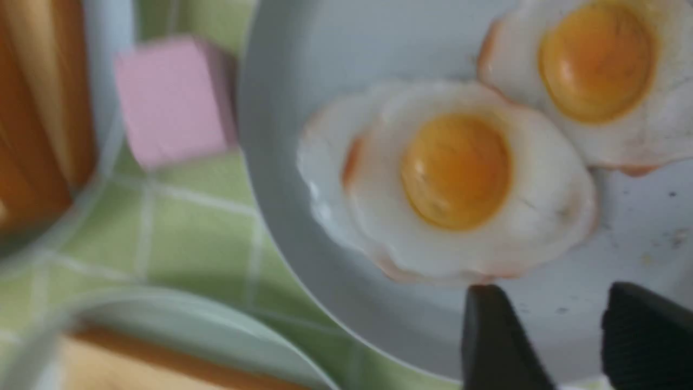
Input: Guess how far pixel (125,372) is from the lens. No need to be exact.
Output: 21cm.
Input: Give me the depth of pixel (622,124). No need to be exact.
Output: That's 18cm.
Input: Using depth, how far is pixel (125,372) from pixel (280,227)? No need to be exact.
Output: roughly 9cm
